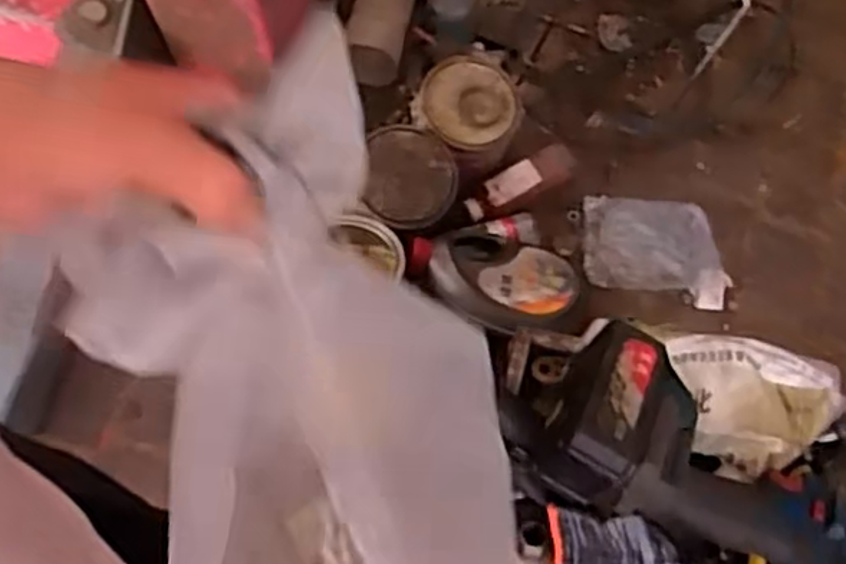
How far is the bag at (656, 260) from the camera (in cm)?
149.5
